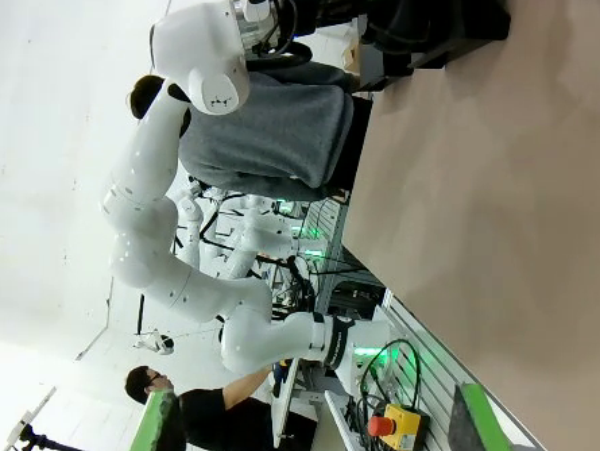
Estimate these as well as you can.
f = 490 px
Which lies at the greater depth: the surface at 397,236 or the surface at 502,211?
the surface at 397,236
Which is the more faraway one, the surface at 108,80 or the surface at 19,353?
the surface at 108,80
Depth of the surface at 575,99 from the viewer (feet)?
1.3 ft
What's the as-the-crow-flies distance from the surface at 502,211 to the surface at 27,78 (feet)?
18.0 ft
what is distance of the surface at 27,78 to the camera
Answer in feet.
15.3 ft
